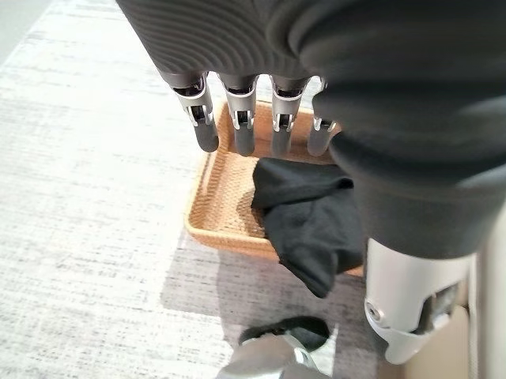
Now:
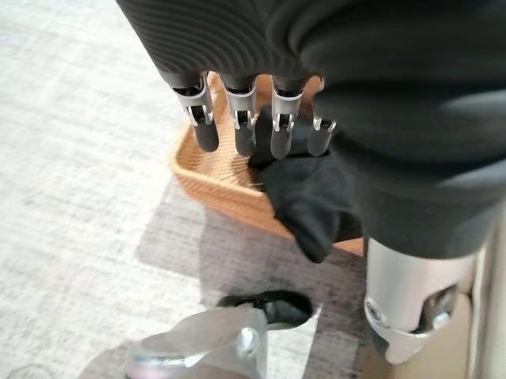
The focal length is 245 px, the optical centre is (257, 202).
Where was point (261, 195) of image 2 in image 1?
[266, 241]
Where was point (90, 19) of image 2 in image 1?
[95, 91]
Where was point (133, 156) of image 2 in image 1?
[147, 210]
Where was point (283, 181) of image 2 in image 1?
[284, 226]
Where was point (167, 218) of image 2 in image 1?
[184, 262]
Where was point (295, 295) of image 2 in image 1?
[311, 320]
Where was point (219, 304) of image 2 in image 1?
[241, 338]
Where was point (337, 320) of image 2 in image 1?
[355, 338]
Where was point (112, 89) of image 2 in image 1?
[122, 151]
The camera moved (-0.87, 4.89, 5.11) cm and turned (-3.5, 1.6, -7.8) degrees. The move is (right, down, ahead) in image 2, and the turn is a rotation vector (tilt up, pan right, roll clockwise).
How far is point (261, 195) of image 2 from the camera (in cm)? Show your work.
Same point in image 1: (266, 241)
Lens distortion: small
With the camera's turn undone = (266, 241) rotated by (3.5, -1.6, 7.8) degrees = (255, 226)
Disparity in y = 226 - 195 = 31 px
Pixels from centre = 226 - 202 = 24 px
Depth = (focal length × move down - pixels from centre × move ahead) / disparity = (245 × 4.89 - 24 × 5.11) / 31 = (1198.05 - 122.64) / 31 = 1075.41 / 31 = 34.7 cm
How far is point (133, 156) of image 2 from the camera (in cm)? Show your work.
Same point in image 1: (147, 210)
Lens distortion: small
With the camera's turn undone = (147, 210) rotated by (3.5, -1.6, 7.8) degrees = (139, 179)
Disparity in y = 179 - 156 = 23 px
Pixels from centre = 179 - 202 = -23 px
Depth = (focal length × move down - pixels from centre × move ahead) / disparity = (245 × 4.89 - (-23) × 5.11) / 23 = (1198.05 - (-117.53)) / 23 = 1315.58 / 23 = 57.2 cm
